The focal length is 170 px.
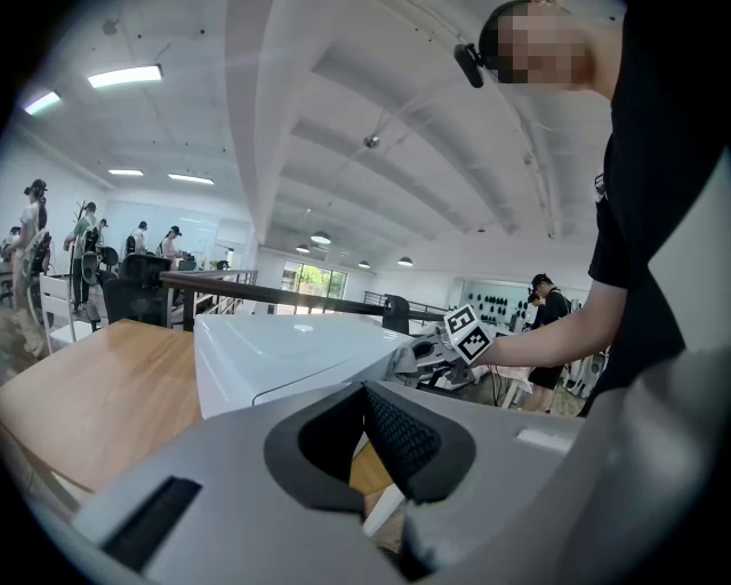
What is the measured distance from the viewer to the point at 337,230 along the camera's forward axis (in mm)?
5553

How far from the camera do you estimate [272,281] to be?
16.662 feet

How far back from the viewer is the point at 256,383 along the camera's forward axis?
0.142 meters

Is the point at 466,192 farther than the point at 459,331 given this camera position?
Yes

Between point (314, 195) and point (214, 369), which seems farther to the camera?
point (314, 195)

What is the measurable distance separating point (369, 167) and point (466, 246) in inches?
147.68

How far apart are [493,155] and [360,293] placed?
486.9 centimetres

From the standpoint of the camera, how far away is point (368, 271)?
577.8cm

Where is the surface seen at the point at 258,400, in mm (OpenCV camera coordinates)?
(-93, 94, 124)

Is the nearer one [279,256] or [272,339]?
[272,339]

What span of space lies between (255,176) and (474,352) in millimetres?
2431

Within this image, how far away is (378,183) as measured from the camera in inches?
137.27

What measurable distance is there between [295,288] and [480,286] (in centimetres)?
609.1

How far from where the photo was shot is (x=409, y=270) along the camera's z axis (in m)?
5.784

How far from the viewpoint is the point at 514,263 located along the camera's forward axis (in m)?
3.880

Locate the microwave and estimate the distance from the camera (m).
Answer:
(287, 349), 0.240 m

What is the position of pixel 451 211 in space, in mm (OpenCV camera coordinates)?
(2317, -2182, 4032)

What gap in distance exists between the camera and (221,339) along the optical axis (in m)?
0.201
